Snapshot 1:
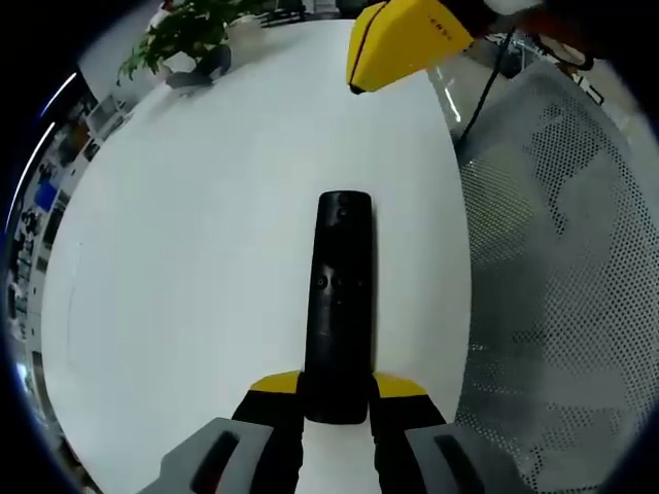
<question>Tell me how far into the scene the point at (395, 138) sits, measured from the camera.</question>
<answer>About 18.7 centimetres.</answer>
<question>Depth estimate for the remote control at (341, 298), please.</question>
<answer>About 11.7 centimetres.</answer>
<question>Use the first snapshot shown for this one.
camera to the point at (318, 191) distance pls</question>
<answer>About 16.7 centimetres.</answer>
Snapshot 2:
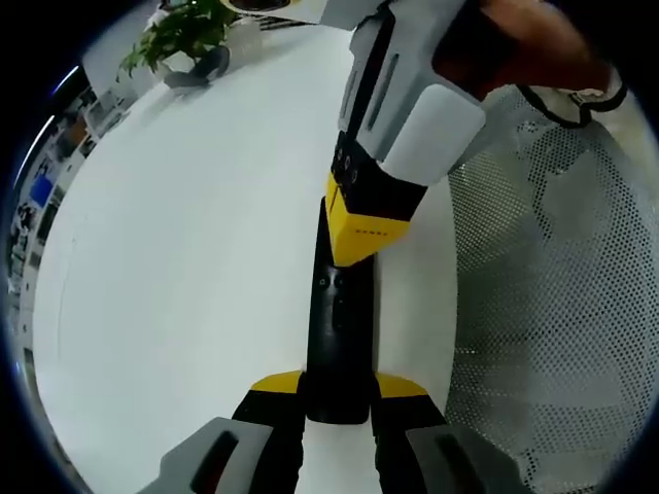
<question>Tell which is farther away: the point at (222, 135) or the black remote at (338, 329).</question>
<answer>The point at (222, 135).</answer>
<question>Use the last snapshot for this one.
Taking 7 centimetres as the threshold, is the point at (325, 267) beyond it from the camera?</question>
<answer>Yep.</answer>
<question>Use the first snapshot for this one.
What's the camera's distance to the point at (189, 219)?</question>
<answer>About 16.6 centimetres.</answer>
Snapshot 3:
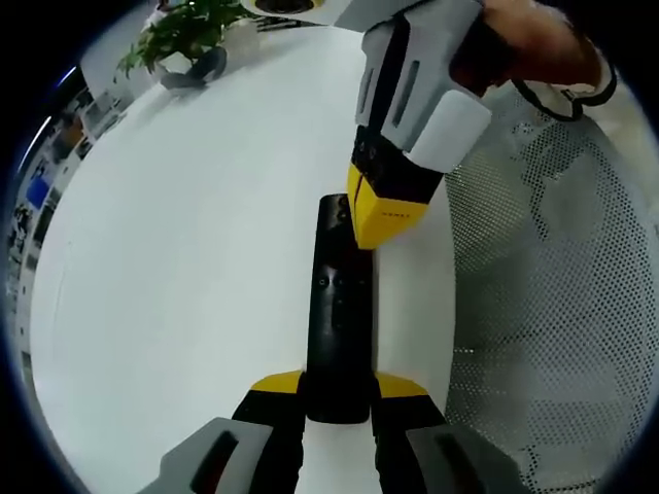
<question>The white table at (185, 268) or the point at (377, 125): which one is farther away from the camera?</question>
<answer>The white table at (185, 268).</answer>
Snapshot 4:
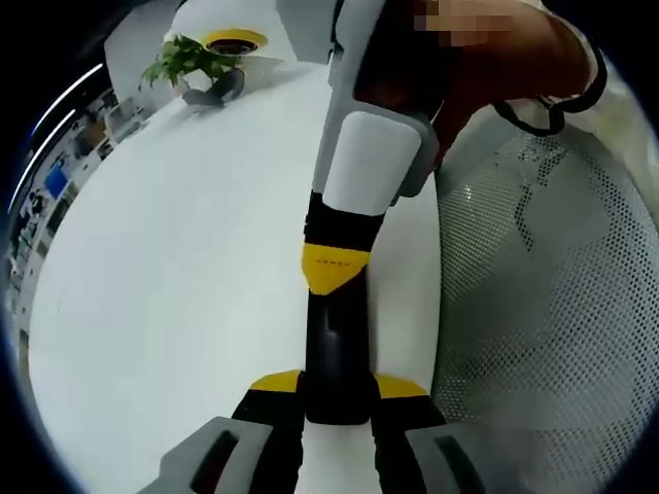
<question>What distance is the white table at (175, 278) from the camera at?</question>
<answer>About 15.6 centimetres.</answer>
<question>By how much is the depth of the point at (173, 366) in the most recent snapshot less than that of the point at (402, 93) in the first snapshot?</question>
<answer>10.4 centimetres.</answer>
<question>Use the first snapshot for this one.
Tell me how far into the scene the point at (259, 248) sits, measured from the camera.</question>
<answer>About 15.3 centimetres.</answer>
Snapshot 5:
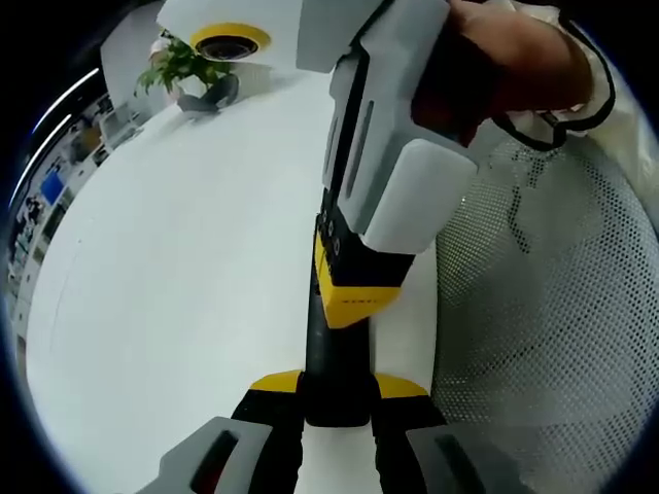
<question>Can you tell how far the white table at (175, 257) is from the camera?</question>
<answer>About 16.7 centimetres.</answer>
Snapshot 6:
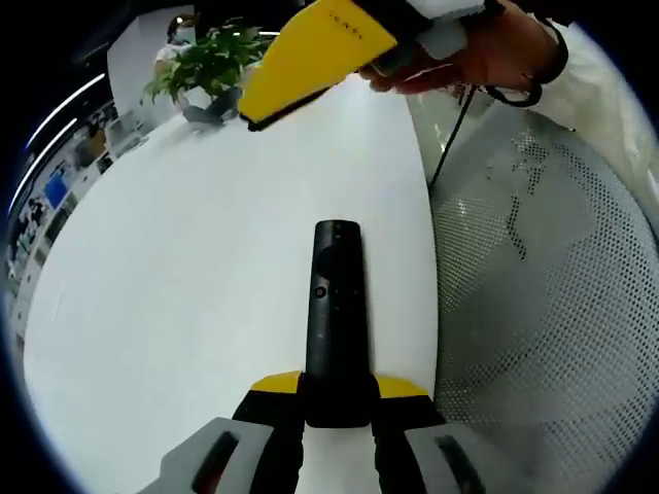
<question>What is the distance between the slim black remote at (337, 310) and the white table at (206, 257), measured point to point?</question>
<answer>About 13.6 centimetres.</answer>
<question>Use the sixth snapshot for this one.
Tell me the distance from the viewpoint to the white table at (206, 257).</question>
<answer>About 17.5 centimetres.</answer>
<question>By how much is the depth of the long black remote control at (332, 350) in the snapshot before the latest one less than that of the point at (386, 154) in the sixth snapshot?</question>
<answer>15.2 centimetres.</answer>
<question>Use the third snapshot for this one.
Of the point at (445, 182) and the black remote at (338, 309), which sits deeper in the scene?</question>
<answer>The point at (445, 182).</answer>
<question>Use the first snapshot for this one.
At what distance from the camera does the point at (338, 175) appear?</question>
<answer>About 17.2 centimetres.</answer>
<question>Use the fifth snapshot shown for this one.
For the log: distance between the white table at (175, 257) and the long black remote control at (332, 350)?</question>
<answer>About 17.1 centimetres.</answer>
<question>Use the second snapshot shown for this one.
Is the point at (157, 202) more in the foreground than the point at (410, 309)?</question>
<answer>Nope.</answer>
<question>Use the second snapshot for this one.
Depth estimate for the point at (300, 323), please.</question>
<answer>About 13.7 centimetres.</answer>
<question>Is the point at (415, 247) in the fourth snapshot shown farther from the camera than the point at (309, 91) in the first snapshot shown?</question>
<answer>Nope.</answer>
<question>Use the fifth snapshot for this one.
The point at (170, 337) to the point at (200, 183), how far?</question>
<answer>About 18.9 centimetres.</answer>
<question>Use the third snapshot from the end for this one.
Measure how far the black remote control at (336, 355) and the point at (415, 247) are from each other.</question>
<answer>About 10.6 centimetres.</answer>
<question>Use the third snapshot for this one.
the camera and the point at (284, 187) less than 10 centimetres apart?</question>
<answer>Nope.</answer>
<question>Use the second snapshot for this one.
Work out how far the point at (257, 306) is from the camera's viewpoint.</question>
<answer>About 14.0 centimetres.</answer>
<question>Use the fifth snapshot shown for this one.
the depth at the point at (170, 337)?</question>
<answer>About 13.0 centimetres.</answer>
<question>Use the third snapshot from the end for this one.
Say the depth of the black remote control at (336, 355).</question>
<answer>About 11.1 centimetres.</answer>
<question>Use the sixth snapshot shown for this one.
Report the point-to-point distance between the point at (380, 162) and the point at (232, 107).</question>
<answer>About 45.4 centimetres.</answer>
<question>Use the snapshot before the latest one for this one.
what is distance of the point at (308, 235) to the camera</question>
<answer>About 17.9 centimetres.</answer>
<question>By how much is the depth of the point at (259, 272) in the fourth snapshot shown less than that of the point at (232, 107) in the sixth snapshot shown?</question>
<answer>24.8 centimetres.</answer>
